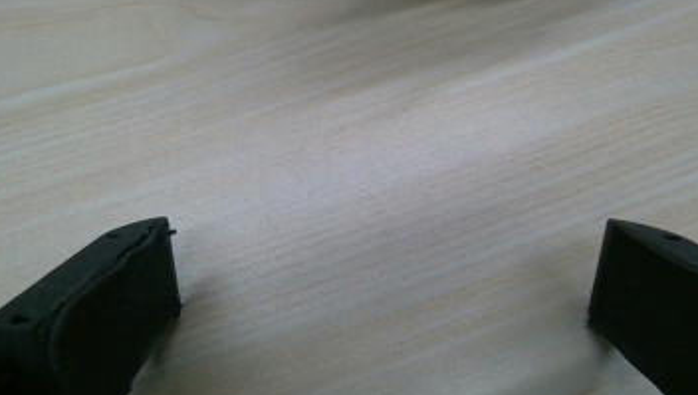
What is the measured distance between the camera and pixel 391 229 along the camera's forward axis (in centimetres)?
10.6

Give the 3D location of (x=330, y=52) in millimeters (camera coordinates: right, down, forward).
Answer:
(-6, -45, 135)

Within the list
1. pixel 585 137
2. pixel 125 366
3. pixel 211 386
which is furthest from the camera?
pixel 585 137

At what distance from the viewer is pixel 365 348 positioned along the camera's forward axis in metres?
0.092

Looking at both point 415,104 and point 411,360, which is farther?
point 415,104

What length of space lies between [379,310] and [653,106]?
10.0 cm

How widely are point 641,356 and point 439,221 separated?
1.93 inches

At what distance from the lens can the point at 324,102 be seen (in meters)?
0.125

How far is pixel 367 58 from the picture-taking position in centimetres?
13.4

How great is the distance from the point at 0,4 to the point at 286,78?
4.06 inches

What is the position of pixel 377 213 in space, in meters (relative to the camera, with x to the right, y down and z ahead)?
(0.007, 0.004, 0.108)

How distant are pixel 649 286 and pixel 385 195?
5.9cm

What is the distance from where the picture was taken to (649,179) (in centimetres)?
11.3

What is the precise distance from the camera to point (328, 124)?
0.122 metres

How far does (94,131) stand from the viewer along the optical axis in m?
0.120

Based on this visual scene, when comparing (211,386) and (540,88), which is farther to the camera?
(540,88)

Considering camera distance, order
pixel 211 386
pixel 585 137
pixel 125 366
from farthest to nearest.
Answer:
pixel 585 137, pixel 211 386, pixel 125 366

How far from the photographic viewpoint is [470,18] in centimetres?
14.2

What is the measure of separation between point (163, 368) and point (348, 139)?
71mm

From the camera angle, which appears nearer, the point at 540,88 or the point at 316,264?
the point at 316,264

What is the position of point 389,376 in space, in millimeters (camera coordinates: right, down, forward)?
(9, 38, 90)

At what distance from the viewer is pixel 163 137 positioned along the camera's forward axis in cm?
11.9

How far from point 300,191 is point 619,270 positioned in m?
0.072
